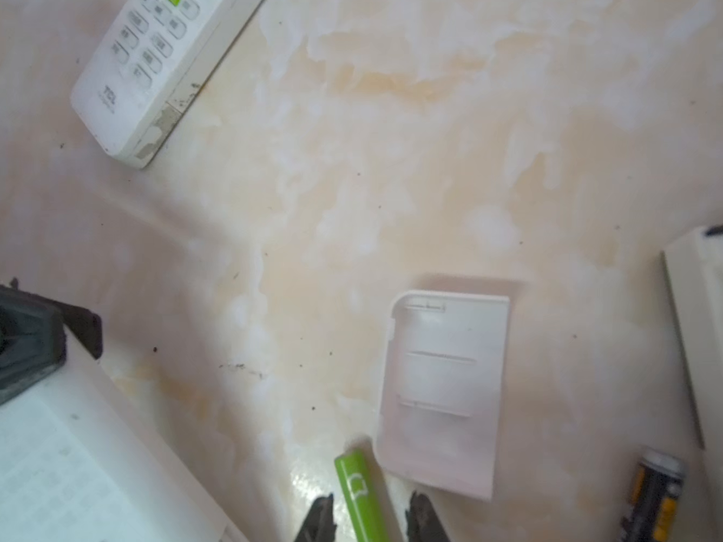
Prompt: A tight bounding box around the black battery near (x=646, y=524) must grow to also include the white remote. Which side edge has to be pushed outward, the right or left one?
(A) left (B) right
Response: (A) left

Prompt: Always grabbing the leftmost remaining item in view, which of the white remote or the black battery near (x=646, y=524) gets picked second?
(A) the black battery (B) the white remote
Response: (A) the black battery

